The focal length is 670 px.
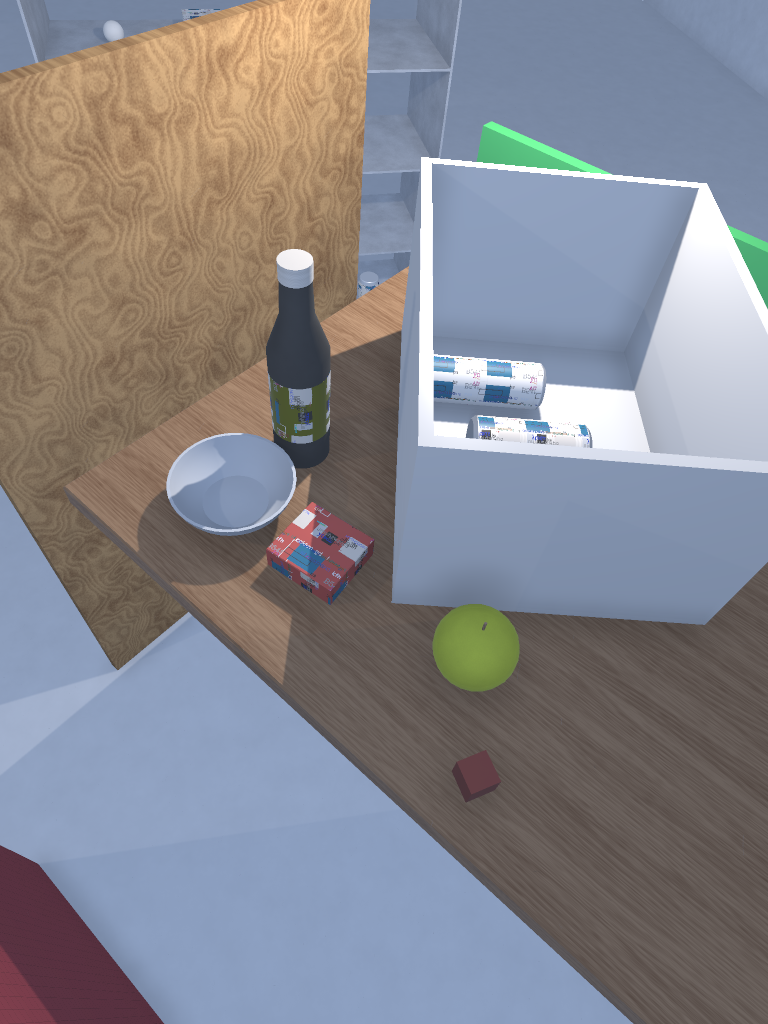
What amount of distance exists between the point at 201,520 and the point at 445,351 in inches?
15.00

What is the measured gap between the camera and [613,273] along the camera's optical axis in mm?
778

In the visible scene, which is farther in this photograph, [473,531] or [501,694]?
[501,694]

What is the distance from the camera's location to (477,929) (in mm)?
1139

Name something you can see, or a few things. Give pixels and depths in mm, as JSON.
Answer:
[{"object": "can", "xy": [488, 382], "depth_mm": 750}, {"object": "bowl", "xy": [231, 483], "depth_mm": 694}]

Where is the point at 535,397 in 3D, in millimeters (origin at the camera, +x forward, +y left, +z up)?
(757, -171, 129)

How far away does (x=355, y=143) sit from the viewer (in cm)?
102.3

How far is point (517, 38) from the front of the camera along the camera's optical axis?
3568 millimetres

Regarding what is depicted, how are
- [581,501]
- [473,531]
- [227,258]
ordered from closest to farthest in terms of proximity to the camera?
1. [581,501]
2. [473,531]
3. [227,258]

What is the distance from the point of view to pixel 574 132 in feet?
9.696

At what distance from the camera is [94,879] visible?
3.747 ft

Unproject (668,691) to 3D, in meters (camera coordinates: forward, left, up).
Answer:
(0.597, -0.253, -0.160)

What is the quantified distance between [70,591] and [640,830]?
0.930 metres

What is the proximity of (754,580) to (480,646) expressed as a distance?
0.328 metres

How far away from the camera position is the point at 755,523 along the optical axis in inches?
19.99

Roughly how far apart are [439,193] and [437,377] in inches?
7.52

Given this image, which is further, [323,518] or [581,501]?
[323,518]

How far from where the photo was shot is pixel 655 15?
394.1 centimetres
